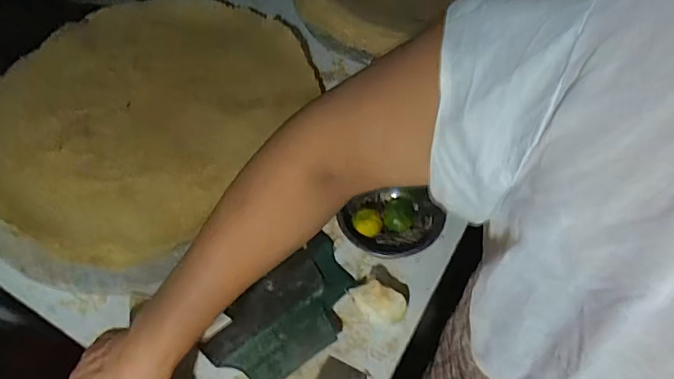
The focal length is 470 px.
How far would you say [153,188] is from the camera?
80.4 cm

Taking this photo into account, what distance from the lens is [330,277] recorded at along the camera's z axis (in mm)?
734

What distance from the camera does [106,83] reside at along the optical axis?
0.945 metres

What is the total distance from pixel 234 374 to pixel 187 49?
0.693 meters

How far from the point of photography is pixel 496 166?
0.226 meters

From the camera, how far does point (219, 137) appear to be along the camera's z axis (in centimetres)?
86.4

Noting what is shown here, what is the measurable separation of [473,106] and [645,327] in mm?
117

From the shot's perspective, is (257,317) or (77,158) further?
(77,158)

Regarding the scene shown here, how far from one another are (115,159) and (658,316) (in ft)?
2.736

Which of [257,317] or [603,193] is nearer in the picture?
[603,193]

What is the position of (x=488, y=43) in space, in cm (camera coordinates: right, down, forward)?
(6.5, -6.3, 20.3)

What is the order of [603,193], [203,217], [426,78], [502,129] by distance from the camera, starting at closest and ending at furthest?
[603,193], [502,129], [426,78], [203,217]

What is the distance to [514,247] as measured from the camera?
0.242 m

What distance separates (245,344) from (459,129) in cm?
53.4

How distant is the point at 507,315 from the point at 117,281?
622 millimetres

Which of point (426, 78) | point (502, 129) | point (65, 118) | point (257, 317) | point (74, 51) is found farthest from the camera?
point (74, 51)

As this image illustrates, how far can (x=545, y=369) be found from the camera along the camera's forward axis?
25.4 centimetres

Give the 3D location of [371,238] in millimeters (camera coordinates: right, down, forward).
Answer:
(54, 77, 734)

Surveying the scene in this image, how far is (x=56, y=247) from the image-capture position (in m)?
0.731

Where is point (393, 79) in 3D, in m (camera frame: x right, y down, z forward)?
(0.034, -0.066, 0.285)

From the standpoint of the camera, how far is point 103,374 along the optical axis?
0.387m

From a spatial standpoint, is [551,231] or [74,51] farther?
[74,51]

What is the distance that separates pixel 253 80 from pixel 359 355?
0.564 metres
